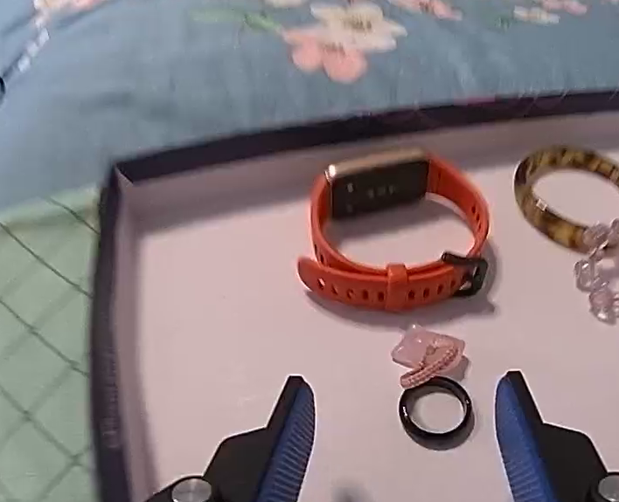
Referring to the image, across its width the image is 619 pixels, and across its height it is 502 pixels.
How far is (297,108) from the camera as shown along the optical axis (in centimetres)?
39.6

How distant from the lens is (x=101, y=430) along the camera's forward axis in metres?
0.133

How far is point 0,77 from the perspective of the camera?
0.527 meters

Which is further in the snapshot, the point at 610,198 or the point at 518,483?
the point at 610,198

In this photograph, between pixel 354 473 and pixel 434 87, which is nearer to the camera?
pixel 354 473

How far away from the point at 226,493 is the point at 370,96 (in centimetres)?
36.3

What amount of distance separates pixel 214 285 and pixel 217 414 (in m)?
0.051

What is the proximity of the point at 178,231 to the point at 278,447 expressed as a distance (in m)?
0.133

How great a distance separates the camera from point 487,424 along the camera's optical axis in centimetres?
14.9

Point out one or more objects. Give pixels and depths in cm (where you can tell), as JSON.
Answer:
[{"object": "small pink hair clip", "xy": [429, 355], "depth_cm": 16.4}, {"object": "small black ring", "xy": [435, 415]}, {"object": "gold case", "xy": [399, 236], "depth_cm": 20.3}]

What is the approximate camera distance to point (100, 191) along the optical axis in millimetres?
187

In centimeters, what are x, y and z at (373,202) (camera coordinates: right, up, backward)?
(2.4, 1.8, -20.2)

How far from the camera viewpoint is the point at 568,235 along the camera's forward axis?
0.190 meters

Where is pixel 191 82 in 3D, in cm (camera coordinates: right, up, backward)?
(-9.5, 13.0, -40.1)

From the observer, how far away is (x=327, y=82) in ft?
1.328

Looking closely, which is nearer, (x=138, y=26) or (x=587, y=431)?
(x=587, y=431)

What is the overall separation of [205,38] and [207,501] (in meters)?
0.422

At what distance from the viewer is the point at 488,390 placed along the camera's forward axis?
157 millimetres
